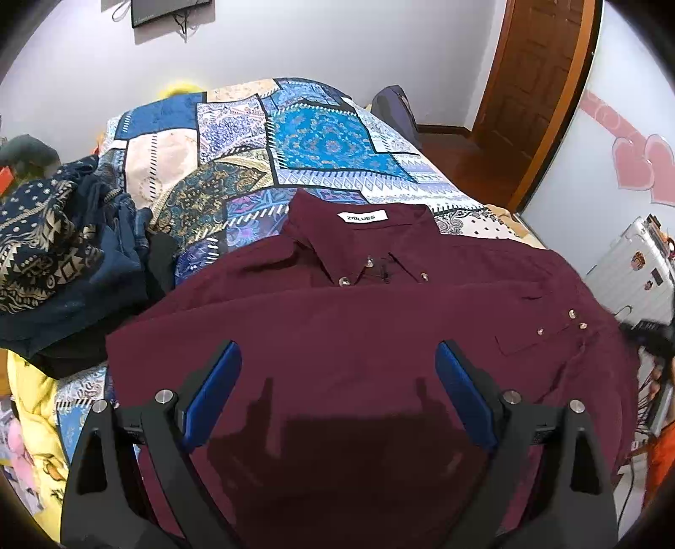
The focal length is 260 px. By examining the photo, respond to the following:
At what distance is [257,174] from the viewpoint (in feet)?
1.09

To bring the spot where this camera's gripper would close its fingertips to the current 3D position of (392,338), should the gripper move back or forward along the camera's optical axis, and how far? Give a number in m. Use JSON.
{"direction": "forward", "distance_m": 0.063}

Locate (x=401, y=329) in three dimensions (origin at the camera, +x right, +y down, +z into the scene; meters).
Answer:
(0.051, 0.046, 0.202)

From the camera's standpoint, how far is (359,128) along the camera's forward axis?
51.1 centimetres

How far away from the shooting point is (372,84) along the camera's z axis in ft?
4.05

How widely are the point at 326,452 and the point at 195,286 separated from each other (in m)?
0.18

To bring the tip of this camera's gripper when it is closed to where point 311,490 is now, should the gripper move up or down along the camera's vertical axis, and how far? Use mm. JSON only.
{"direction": "down", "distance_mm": 95}

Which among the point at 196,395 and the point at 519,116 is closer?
the point at 196,395

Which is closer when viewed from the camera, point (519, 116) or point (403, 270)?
point (403, 270)

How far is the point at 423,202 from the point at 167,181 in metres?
0.47

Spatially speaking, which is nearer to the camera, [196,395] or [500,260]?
[196,395]

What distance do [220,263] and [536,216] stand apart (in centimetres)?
129.4

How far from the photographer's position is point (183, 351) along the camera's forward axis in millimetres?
171

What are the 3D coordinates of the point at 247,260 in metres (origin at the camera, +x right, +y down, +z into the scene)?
(-0.083, -0.011, 0.228)

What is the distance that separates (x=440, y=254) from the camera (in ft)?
0.94

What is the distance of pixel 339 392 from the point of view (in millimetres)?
155

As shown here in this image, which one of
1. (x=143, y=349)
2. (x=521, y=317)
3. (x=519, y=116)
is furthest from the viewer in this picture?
(x=519, y=116)

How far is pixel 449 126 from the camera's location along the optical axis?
5.526 ft

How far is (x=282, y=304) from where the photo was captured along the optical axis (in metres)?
0.20

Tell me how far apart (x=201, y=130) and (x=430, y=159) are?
1367 millimetres

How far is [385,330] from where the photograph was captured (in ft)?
0.65

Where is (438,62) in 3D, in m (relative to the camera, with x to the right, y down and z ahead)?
(0.653, -1.373, 1.185)

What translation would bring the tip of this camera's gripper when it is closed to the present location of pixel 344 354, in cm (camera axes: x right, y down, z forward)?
(0.5, 2.2, 4.6)

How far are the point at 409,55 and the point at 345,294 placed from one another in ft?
5.43

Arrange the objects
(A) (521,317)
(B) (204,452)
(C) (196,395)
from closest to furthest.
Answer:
(C) (196,395) → (B) (204,452) → (A) (521,317)

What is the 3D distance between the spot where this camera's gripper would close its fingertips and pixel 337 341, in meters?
0.06

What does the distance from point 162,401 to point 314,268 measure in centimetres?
18.7
